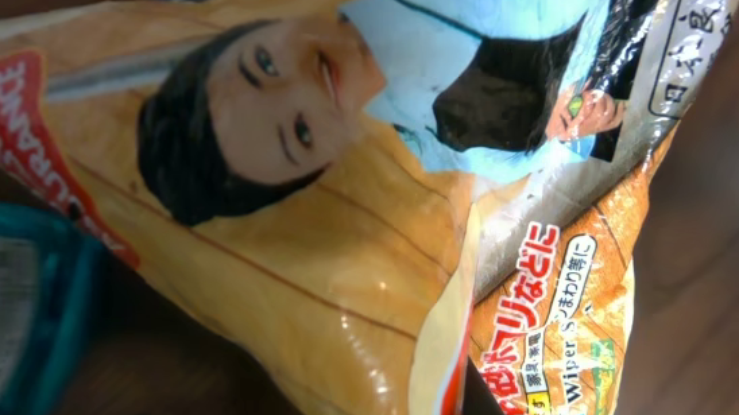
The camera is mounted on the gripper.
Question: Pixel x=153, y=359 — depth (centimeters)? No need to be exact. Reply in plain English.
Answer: From the look of it, pixel x=153, y=359 is 16 centimeters from the camera.

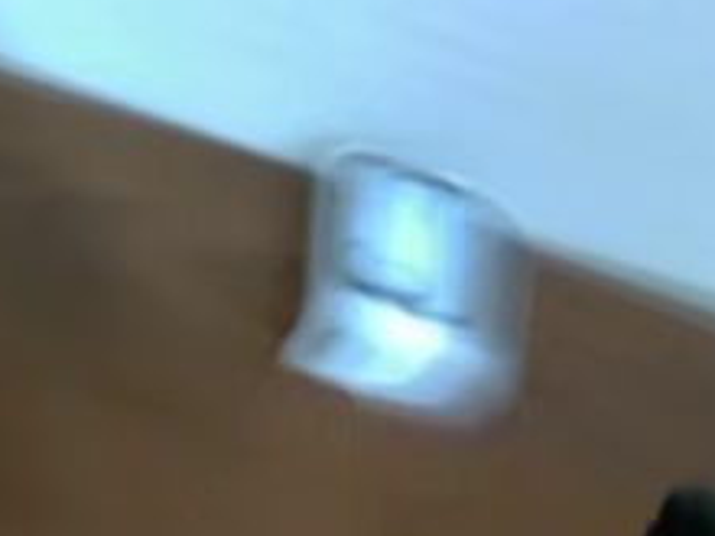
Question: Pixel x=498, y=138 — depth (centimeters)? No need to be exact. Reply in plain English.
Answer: From the look of it, pixel x=498, y=138 is 71 centimeters from the camera.

